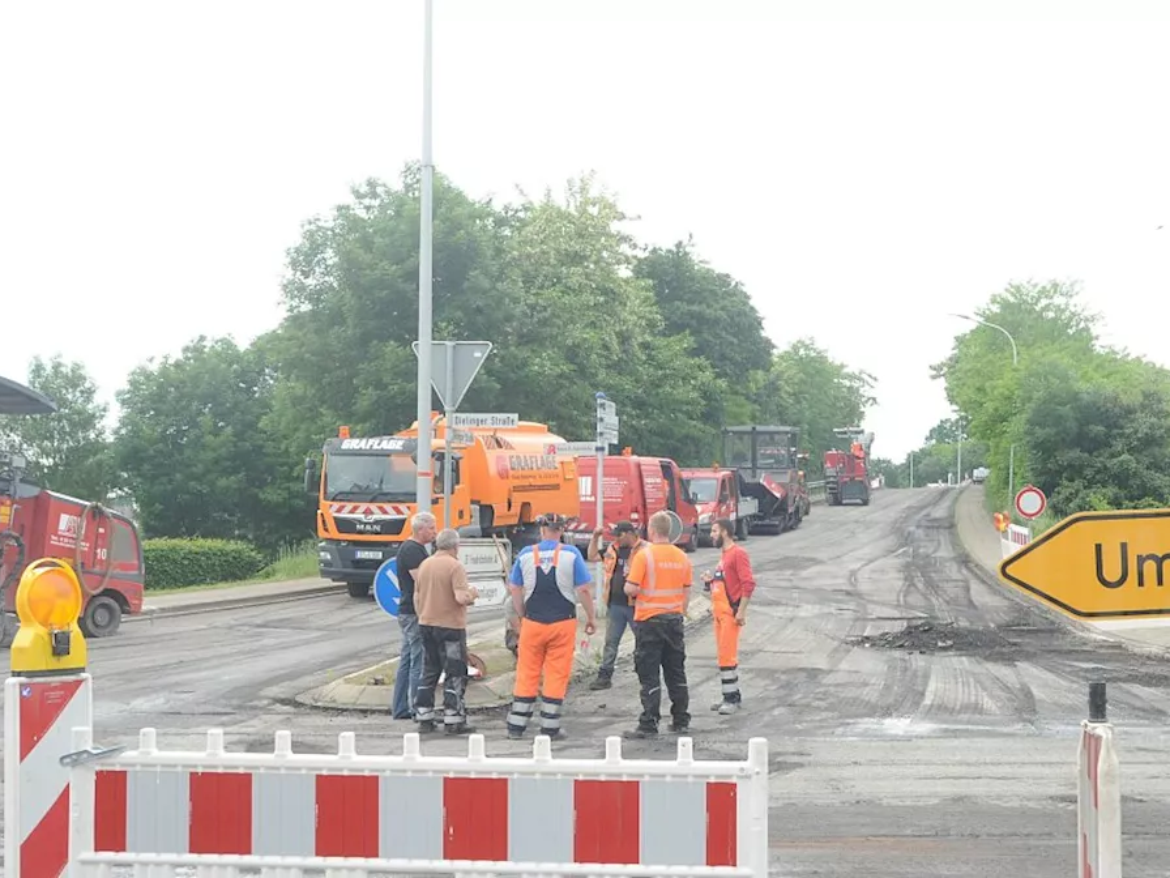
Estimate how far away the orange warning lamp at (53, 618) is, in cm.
444.1
